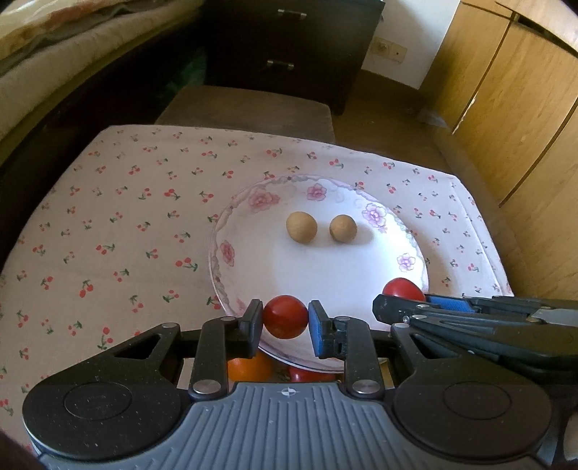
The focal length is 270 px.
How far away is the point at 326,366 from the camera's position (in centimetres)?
15.9

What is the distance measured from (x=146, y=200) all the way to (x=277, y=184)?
0.135 metres

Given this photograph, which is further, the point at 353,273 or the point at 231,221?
the point at 353,273

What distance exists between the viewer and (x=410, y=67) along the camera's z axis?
3.433ft

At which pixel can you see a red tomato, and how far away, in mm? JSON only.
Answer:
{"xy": [285, 316], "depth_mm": 141}

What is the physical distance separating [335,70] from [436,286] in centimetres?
84.4

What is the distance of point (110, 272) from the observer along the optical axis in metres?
0.193

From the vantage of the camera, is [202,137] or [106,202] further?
[202,137]

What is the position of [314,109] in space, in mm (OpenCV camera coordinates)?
(46, -239, 433)

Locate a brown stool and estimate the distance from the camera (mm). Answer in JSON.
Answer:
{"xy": [245, 112], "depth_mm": 384}

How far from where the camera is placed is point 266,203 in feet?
0.812

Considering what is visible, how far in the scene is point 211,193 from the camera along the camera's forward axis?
0.270 meters

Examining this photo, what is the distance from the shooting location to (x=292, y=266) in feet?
0.756

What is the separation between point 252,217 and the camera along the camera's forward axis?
23.6 cm

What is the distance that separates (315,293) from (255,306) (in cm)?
9.4

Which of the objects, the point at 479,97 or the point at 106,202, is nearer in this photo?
the point at 106,202

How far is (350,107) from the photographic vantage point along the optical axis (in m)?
1.021

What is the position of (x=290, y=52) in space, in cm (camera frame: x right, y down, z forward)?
(0.6, -64.5, 74.2)

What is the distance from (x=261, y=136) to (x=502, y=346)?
13.53 inches
